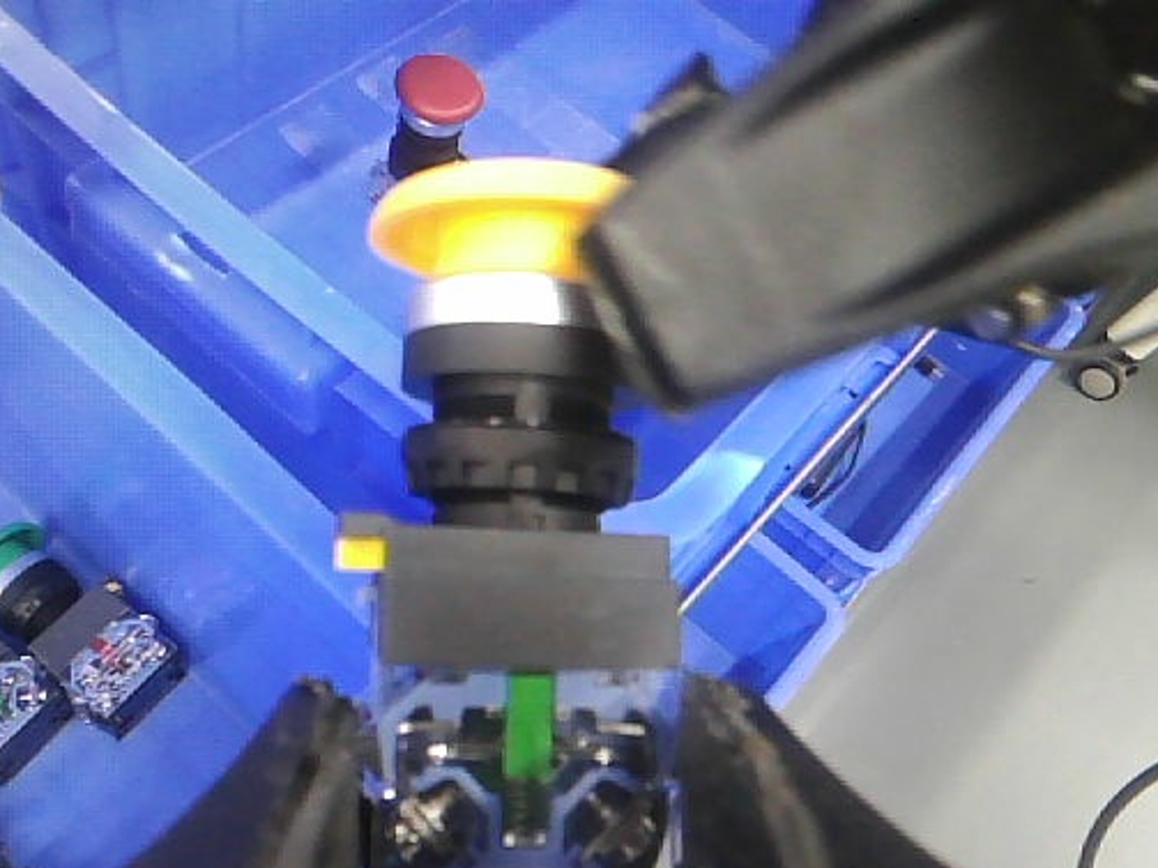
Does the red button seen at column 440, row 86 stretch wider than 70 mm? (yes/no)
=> No
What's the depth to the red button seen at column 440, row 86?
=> 49.8 cm
